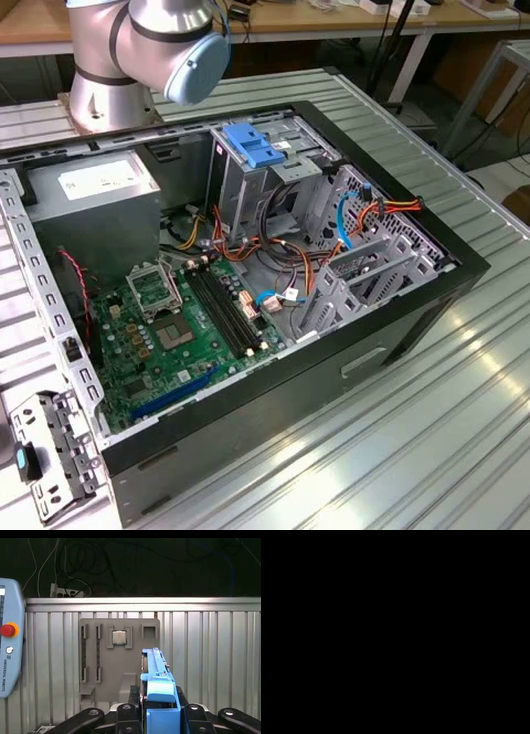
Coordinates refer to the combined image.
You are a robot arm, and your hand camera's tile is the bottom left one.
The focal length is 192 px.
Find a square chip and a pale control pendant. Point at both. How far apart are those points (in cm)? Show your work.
Square chip: at (119, 638), depth ~ 48.0 cm
Pale control pendant: at (3, 647), depth ~ 46.4 cm
Offset across the image ~ 28.4 cm
Depth offset = 48.0 - 46.4 = 1.6 cm
Distance = sqrt(offset across the image**2 + depth offset**2) = sqrt(28.4**2 + 1.6**2) = 28.4 cm
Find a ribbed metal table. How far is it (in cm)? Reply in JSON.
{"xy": [232, 662], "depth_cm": 50.6}
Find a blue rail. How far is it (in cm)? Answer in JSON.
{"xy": [160, 693], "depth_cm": 11.7}
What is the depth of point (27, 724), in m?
0.506
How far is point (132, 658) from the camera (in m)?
0.493
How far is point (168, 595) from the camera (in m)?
1.347
